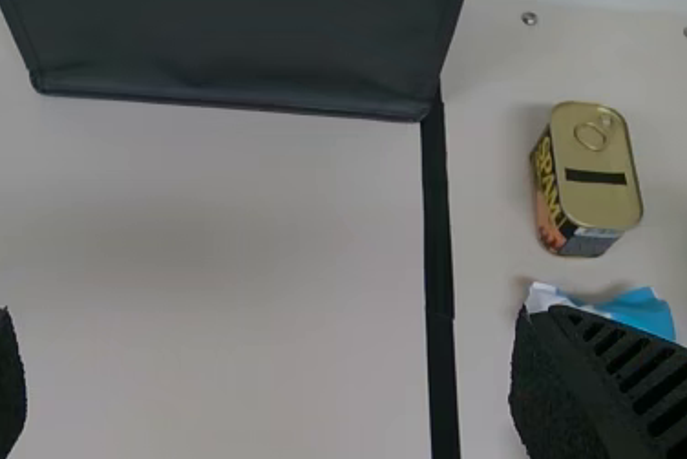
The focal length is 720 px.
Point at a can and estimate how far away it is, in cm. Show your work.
Position in the image: (583, 160)
Opposite edges: (578, 103), (593, 256)
Span in the image = √((593 − 578)² + (256 − 103)²) = 154 px
Physical span ≈ 10.6 cm
Distance from the camera = focal length × physical span ÷ span in the image = 720 × 10.6 ÷ 154 = 49.6 cm
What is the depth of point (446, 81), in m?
0.553
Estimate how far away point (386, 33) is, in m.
0.466
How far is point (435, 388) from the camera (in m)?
0.452
